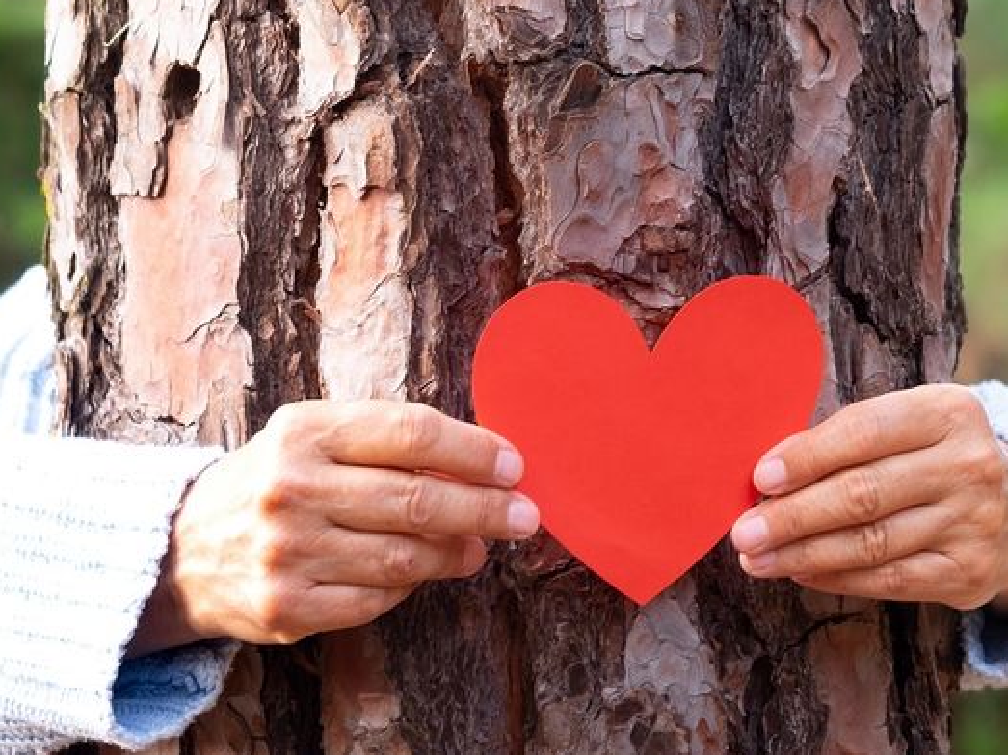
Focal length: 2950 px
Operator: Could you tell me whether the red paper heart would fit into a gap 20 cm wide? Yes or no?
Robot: yes
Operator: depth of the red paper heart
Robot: I'd say 117.0 cm.
